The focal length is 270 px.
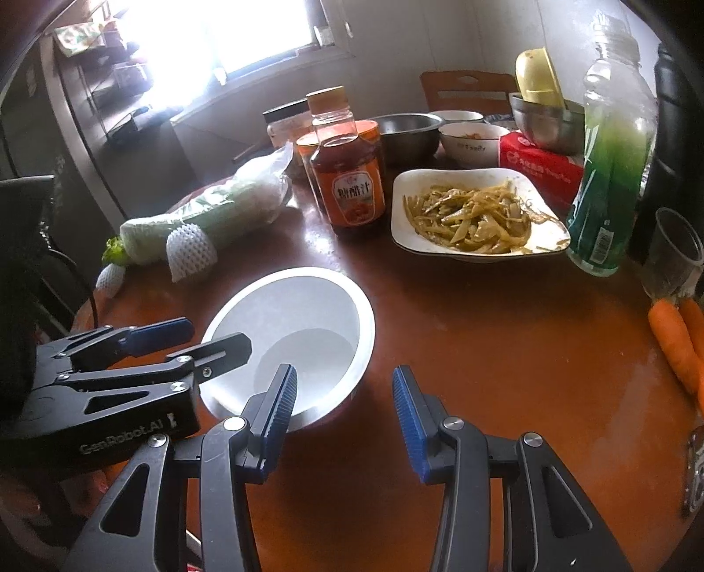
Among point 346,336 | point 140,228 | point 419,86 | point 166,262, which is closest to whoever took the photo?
point 346,336

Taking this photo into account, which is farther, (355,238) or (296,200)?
(296,200)

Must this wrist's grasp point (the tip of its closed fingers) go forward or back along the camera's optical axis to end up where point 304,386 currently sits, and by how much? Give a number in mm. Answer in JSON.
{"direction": "forward", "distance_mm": 46}

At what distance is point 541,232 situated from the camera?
18.9cm

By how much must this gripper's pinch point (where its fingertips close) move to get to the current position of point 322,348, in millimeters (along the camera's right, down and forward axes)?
(-18, -3, 59)

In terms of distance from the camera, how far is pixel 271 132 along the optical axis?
38.0 centimetres

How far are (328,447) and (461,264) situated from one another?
0.18m

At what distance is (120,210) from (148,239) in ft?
2.23

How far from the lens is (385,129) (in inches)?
16.54

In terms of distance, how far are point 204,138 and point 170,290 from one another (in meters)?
1.16

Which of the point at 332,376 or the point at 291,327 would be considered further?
the point at 291,327

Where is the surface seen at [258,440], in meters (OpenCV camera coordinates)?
(-0.027, 0.042, 0.071)

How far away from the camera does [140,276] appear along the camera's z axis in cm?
36.7

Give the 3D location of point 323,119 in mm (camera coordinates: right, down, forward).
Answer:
(-20, -156, 196)

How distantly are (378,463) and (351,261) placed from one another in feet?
0.58

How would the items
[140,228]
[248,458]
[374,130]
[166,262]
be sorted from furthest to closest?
[166,262] > [140,228] > [374,130] > [248,458]

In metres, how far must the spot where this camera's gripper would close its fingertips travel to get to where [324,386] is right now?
0.05

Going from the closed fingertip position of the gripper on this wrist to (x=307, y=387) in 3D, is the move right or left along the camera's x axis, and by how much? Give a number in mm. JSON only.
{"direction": "left", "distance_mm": 27}

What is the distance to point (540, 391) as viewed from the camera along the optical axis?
0.13 metres

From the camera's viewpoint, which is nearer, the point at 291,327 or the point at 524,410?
the point at 524,410

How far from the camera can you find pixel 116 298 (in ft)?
1.15

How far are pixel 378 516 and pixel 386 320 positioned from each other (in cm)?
13.6

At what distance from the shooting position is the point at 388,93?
3.106 ft

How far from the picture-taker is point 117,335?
127 mm

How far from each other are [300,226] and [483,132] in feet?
1.08

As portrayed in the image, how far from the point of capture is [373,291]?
0.22 metres

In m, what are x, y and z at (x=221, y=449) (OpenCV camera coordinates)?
(-0.035, 0.042, 0.062)
